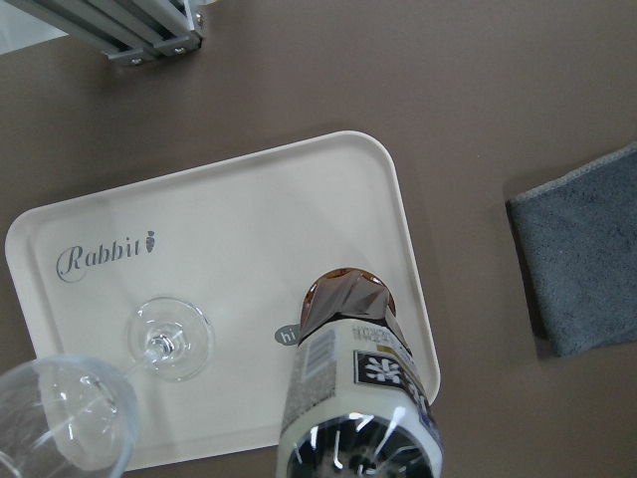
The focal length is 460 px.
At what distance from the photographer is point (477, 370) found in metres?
0.353

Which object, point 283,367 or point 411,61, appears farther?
point 283,367

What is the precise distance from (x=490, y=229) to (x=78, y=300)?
0.326m

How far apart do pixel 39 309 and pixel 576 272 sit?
1.357 ft

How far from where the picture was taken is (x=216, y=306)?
362 millimetres

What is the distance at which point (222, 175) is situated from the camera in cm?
34.9

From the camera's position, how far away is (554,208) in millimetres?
322

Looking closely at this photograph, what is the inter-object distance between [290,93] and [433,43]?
0.355ft

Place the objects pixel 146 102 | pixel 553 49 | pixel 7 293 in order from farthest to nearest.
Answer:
pixel 7 293, pixel 146 102, pixel 553 49

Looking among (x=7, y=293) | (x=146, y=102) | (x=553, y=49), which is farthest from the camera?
(x=7, y=293)

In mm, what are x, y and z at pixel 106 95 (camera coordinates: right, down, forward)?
(-163, -108, 350)

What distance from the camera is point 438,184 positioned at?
1.112ft

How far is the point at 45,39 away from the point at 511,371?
1.431 ft

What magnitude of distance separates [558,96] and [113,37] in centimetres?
30.8

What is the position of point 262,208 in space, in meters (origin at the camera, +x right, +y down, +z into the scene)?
(-0.044, -0.022, 0.350)

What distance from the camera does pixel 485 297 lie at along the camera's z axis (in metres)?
0.346

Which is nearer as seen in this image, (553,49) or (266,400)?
(553,49)

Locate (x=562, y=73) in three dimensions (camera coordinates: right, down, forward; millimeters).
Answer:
(171, -116, 324)

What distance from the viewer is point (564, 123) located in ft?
1.073

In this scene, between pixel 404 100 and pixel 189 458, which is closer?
pixel 404 100

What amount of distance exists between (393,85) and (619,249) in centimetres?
19.9

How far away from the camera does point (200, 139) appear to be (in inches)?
13.71

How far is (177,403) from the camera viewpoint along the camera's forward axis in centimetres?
37.3
